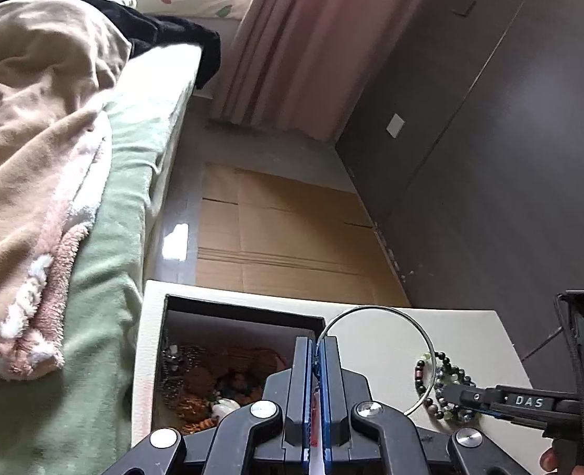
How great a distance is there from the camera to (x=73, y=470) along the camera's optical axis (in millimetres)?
124

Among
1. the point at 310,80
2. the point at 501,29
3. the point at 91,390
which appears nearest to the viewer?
the point at 91,390

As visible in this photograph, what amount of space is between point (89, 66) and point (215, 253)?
25.31 inches

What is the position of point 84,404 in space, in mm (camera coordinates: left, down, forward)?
(143, 107, 162)

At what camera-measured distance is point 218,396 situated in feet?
0.567

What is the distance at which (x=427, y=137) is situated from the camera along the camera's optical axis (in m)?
1.073

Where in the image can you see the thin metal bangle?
[415,333]

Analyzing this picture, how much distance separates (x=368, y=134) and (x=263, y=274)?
0.912 meters

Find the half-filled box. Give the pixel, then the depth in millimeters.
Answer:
(241, 337), 199 millimeters

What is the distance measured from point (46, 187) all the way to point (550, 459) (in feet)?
1.562

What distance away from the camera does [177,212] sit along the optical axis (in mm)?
977

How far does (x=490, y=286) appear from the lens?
0.744 m

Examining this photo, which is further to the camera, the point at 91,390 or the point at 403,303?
the point at 403,303

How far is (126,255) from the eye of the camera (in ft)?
0.904

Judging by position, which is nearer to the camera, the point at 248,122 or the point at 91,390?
the point at 91,390

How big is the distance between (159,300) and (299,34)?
4.556ft

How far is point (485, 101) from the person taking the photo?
826mm

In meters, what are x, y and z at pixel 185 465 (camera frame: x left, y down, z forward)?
(0.027, 0.054, 0.060)

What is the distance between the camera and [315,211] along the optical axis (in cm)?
123.5
